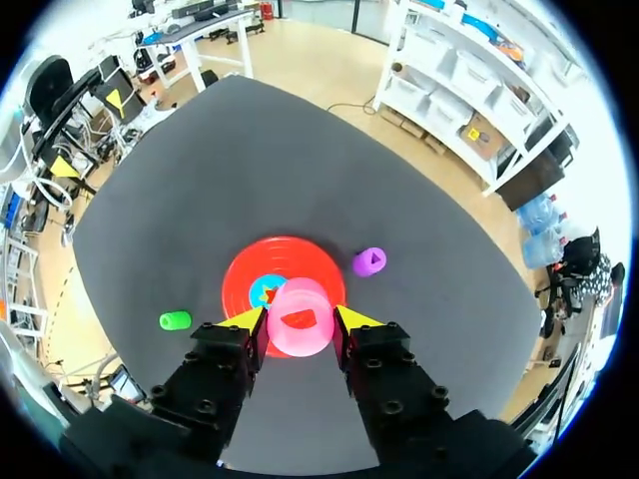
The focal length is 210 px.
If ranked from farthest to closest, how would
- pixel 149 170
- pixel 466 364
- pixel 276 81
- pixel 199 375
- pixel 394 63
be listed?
pixel 276 81, pixel 394 63, pixel 149 170, pixel 466 364, pixel 199 375

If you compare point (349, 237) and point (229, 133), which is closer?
point (349, 237)

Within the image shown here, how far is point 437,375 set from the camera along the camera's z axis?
0.803 ft

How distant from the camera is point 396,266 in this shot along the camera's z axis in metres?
0.303

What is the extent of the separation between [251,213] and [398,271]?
0.249 meters

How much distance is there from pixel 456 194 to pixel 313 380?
138.4cm

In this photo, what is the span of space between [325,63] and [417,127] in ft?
3.931

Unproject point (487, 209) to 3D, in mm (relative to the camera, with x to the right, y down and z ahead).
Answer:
(1280, -172, 1087)

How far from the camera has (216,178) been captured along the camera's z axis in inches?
13.65

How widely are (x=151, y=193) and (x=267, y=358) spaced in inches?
14.81

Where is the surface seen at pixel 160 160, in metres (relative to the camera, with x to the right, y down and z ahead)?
(-0.324, -0.161, 0.362)

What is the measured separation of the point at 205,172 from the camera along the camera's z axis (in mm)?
351

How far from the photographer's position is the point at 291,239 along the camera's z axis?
0.294 meters

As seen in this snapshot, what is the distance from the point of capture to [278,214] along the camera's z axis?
327mm

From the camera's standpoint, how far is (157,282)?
287 mm

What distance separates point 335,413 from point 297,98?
61.7 centimetres

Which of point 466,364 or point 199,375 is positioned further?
point 466,364

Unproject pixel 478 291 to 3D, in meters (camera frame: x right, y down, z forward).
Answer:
(0.321, 0.110, 0.288)

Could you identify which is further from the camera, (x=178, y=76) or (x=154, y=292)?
(x=178, y=76)

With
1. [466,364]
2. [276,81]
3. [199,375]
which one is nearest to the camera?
[199,375]

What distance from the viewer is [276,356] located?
0.851 feet

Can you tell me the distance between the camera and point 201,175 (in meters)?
0.349

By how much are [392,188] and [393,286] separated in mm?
170
